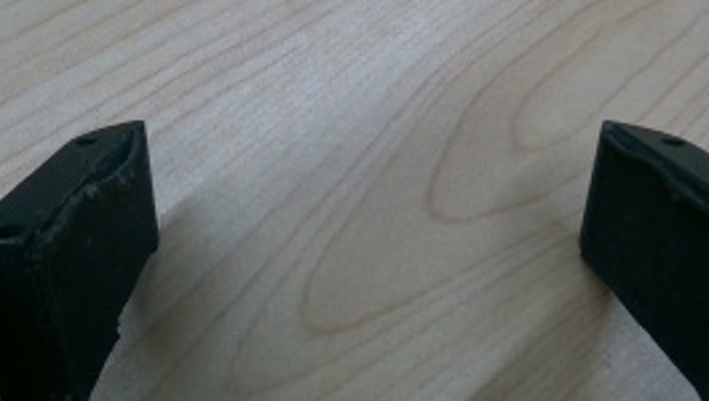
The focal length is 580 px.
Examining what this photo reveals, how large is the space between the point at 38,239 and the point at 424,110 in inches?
2.88

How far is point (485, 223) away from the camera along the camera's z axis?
0.104 meters

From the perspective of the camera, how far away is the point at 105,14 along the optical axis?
0.118m

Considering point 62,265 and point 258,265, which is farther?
point 258,265

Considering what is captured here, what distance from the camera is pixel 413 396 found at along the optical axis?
0.305ft

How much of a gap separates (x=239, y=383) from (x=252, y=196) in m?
0.032

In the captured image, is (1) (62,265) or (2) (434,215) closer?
(1) (62,265)

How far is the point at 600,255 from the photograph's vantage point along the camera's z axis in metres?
0.096

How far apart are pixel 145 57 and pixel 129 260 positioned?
5.1cm

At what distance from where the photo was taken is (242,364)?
9.4cm

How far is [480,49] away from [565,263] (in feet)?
0.151

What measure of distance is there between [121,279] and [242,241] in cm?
2.5

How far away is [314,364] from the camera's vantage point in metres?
0.094

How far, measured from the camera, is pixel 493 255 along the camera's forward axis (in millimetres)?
102

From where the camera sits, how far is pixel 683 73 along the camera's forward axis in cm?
11.8

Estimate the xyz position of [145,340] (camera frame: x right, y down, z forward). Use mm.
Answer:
(-34, 23, 94)

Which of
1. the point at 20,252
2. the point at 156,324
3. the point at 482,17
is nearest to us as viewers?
the point at 20,252

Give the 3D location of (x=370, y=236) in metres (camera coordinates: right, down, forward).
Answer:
(0.003, 0.006, 0.103)

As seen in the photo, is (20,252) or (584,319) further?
(584,319)

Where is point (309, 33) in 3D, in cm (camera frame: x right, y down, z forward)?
(-1.0, -3.5, 11.9)

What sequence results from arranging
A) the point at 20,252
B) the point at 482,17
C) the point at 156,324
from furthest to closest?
the point at 482,17 → the point at 156,324 → the point at 20,252

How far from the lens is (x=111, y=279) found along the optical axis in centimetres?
7.6
